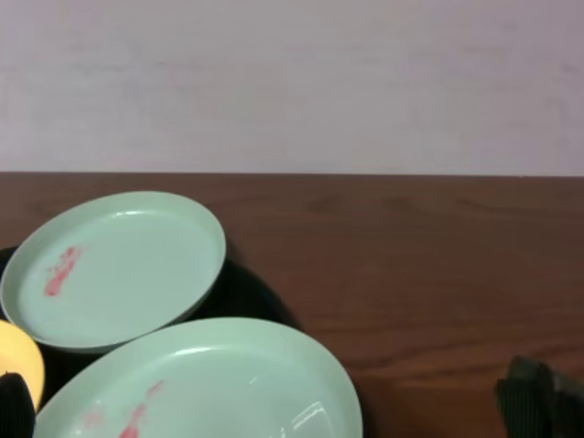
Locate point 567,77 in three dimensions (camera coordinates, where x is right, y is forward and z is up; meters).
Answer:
(0.303, 0.555, 0.157)

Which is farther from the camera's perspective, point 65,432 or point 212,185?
point 212,185

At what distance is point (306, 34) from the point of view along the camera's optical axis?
54.3cm

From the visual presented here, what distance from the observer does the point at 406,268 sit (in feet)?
1.42

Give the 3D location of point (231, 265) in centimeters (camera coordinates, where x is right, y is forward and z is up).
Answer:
(-5.5, 42.6, -4.2)

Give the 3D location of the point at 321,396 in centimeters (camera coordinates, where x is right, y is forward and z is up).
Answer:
(1.6, 27.2, -10.1)

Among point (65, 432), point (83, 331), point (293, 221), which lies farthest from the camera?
point (293, 221)

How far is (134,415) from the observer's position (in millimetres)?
275

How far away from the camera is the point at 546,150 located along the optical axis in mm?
595

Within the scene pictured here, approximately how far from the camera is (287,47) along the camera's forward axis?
0.55m

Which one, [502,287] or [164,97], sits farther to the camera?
[164,97]

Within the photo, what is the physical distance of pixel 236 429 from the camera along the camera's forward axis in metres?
0.27

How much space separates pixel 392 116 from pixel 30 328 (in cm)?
44.7

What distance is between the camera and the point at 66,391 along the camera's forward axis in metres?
0.28

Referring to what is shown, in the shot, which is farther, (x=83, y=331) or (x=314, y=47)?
(x=314, y=47)

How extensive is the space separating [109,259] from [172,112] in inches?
9.82

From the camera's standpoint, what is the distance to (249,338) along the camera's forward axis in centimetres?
31.0

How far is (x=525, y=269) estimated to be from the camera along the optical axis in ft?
1.42

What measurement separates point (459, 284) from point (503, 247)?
0.266 ft

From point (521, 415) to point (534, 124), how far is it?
0.56 meters

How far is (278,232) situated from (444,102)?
0.842ft

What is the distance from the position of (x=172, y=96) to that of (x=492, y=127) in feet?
1.26

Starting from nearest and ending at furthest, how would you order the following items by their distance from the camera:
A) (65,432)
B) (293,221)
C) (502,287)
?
(65,432) < (502,287) < (293,221)
